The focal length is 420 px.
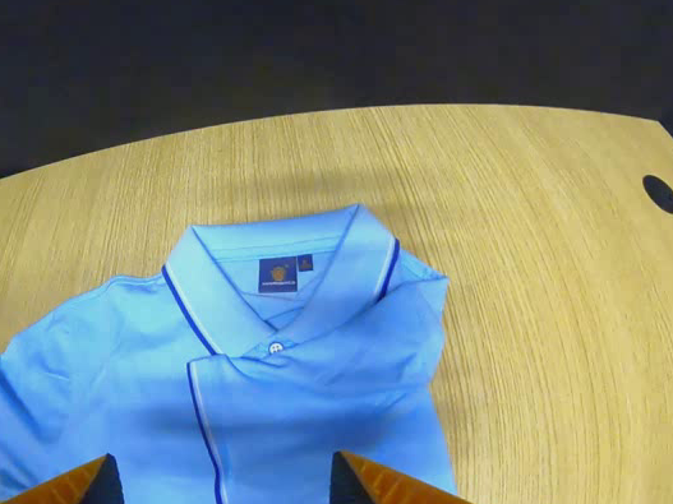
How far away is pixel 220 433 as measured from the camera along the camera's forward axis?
0.748 feet

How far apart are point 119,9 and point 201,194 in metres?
0.21

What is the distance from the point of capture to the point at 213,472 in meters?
0.21

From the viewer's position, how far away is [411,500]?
10.3cm

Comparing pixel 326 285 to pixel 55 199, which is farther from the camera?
pixel 55 199

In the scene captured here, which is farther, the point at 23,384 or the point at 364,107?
the point at 364,107

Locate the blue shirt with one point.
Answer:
(236, 421)

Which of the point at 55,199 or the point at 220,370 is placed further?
the point at 55,199

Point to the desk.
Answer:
(568, 331)

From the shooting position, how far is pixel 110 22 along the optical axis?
254 mm

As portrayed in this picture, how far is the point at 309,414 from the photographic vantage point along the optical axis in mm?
237

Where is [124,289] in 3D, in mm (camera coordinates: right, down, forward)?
(-167, 32, 291)

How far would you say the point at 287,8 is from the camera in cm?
28.6

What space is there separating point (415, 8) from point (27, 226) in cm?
47.6

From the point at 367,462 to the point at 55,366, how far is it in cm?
26.9

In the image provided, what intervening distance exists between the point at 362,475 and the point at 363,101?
40.7 cm

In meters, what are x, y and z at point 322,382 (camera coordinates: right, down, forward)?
(-0.006, 0.092, 0.247)

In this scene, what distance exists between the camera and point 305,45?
13.05 inches

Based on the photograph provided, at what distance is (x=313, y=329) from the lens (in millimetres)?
270
